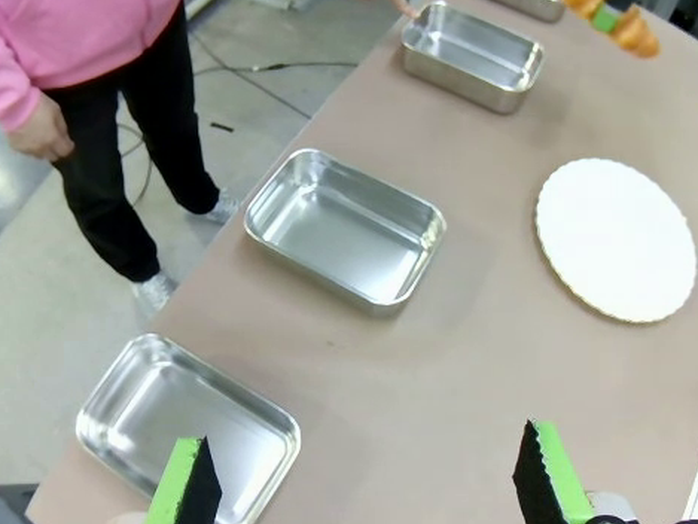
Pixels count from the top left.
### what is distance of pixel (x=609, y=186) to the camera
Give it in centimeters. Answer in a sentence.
The z-distance from the camera to pixel (x=609, y=186) is 63.1 cm.

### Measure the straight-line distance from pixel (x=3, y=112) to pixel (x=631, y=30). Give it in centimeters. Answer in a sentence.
The 3D distance between pixel (x=3, y=112) and pixel (x=631, y=30) comes to 78.6 cm.

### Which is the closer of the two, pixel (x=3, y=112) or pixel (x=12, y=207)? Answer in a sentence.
Looking at pixel (x=3, y=112) and pixel (x=12, y=207), the camera sits closer to pixel (x=3, y=112).

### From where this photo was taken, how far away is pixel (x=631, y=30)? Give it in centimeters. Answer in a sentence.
The camera is separated from pixel (x=631, y=30) by 47.7 cm.

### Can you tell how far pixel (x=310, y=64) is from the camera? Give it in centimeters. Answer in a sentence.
Seen from the camera, pixel (x=310, y=64) lies at a depth of 196.8 cm.

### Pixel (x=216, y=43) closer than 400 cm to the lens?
Yep

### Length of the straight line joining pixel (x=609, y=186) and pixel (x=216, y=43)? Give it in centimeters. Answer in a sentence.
Measured in 3D, the distance from pixel (x=609, y=186) to pixel (x=216, y=43) is 180.4 cm.

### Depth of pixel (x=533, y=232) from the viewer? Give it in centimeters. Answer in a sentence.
The scene depth at pixel (x=533, y=232) is 60.5 cm.

